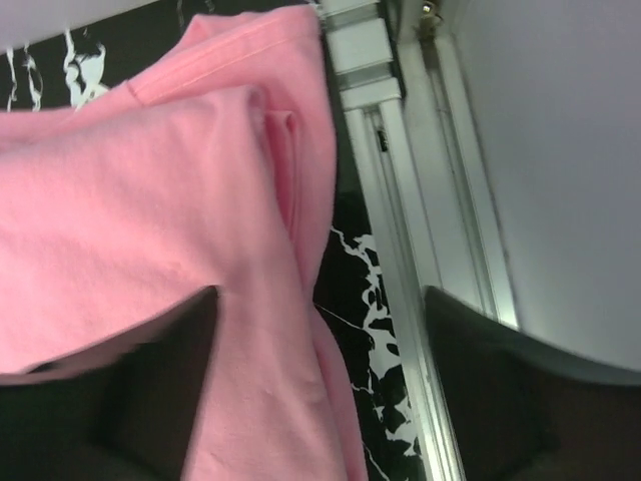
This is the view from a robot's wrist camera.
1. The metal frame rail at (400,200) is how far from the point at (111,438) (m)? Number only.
0.145
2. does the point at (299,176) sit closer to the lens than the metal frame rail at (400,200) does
yep
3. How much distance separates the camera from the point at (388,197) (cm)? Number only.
18.3
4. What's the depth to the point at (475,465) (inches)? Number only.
4.0
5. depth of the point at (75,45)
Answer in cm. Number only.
19.1
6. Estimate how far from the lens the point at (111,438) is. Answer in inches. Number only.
3.0
